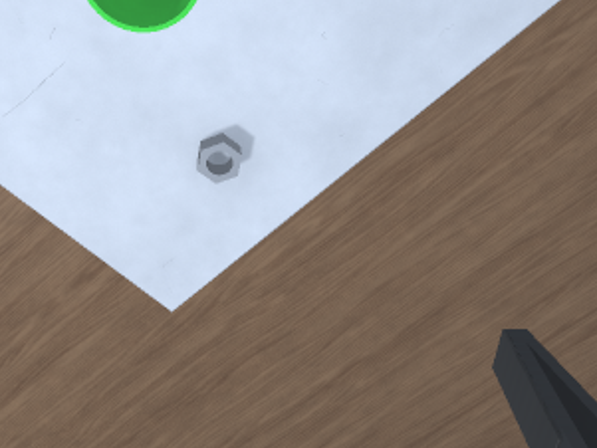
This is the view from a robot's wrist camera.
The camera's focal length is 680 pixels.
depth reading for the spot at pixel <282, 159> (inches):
21.6
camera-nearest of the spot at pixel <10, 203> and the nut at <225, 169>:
nut at <225, 169>
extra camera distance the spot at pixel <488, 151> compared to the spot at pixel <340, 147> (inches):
42.0
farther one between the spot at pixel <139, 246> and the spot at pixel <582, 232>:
spot at pixel <582, 232>
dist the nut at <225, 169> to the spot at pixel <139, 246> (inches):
4.2
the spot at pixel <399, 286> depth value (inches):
71.0
